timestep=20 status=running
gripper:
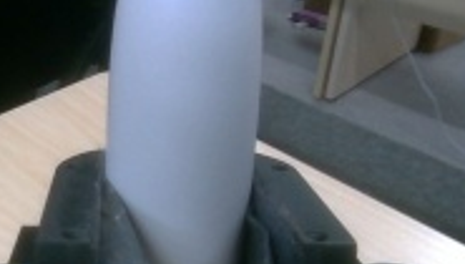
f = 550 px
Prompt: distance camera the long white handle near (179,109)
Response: I'd estimate 83 millimetres.

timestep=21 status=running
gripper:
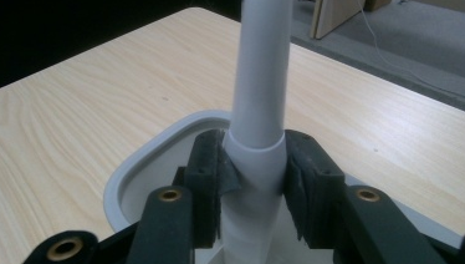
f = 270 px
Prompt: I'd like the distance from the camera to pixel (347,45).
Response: It's roughly 1551 millimetres from the lens.

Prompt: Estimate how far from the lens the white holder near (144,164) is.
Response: I'd estimate 125 millimetres.

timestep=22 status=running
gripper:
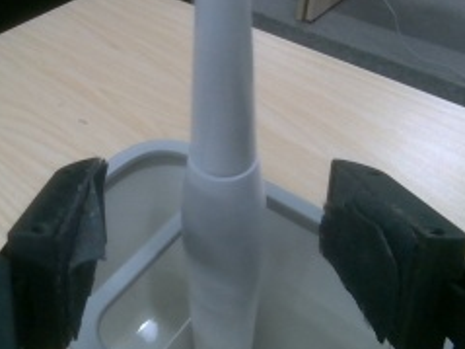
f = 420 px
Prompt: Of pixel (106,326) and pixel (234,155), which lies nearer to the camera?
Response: It looks like pixel (234,155) is nearer.

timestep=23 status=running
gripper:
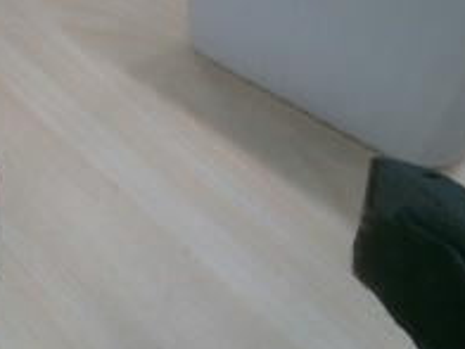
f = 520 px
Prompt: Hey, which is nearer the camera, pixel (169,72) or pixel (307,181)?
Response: Pixel (307,181), it seems.

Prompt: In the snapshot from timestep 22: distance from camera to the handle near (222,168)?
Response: Roughly 96 millimetres from the viewpoint.

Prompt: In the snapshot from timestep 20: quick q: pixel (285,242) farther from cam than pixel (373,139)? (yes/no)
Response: No

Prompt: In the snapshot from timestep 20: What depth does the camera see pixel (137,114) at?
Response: Pixel (137,114) sits about 84 millimetres away.

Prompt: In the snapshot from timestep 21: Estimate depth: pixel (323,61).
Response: It's about 373 millimetres away.

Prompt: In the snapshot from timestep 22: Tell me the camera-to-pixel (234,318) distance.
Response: Looks like 134 millimetres.

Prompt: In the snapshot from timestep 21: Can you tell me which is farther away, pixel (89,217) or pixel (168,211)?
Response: Pixel (89,217), it's more distant.

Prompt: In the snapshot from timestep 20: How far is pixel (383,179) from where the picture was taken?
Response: Roughly 1541 millimetres.

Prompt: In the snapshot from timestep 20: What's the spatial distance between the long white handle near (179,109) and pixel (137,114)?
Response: Around 7 millimetres.

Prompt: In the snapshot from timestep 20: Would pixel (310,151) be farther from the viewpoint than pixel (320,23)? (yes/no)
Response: No

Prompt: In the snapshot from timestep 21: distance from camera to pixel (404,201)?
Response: The camera is 228 millimetres from pixel (404,201).

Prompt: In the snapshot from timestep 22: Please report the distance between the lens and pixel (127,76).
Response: That's 374 millimetres.

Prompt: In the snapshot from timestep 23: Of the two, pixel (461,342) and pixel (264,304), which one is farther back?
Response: It would be pixel (264,304).

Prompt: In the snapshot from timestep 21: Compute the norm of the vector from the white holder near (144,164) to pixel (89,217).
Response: Estimated: 140 millimetres.

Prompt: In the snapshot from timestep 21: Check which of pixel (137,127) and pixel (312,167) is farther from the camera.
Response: Pixel (137,127) is more distant.

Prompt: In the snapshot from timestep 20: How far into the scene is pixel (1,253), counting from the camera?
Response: Close to 377 millimetres.

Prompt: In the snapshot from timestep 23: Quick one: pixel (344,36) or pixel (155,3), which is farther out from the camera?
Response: Pixel (155,3) lies farther out.

